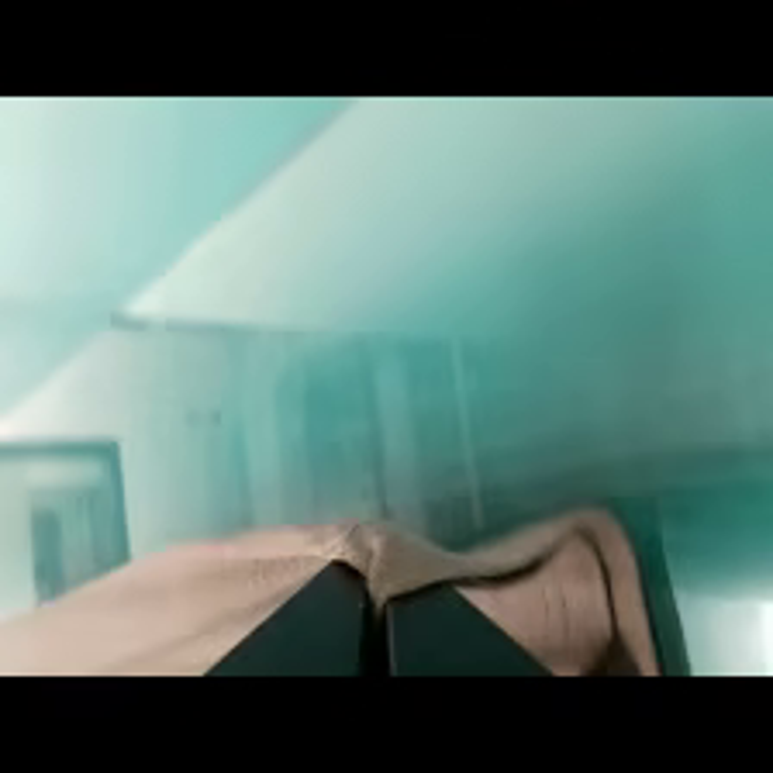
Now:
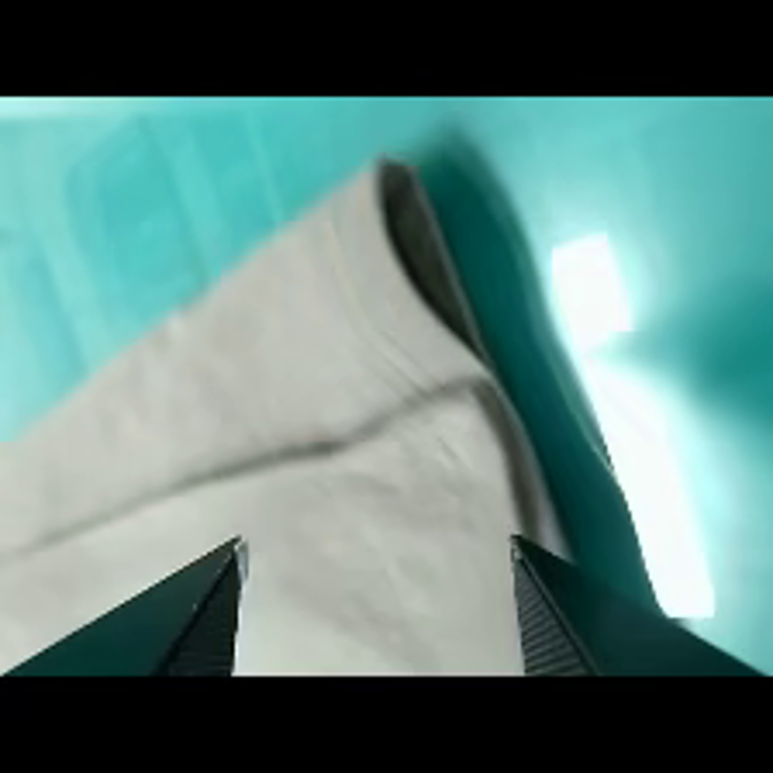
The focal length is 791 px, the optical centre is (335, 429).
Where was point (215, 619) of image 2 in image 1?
on the gripper
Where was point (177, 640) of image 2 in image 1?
on the gripper
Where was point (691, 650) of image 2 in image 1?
on the gripper
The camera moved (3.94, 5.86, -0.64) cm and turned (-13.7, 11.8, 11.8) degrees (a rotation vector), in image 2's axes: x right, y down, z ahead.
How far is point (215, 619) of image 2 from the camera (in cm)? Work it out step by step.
In image 1: it moves with the camera, so can't triangulate
Depth ≈ 17.1 cm
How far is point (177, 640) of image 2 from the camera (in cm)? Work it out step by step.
In image 1: it moves with the camera, so can't triangulate
Depth ≈ 14.8 cm
